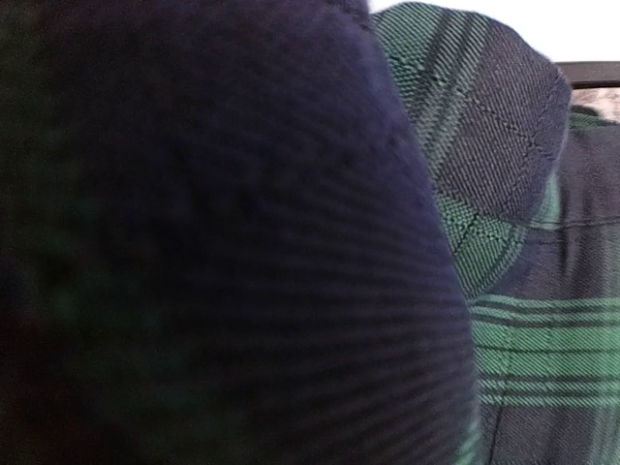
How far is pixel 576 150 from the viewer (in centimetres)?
14.6
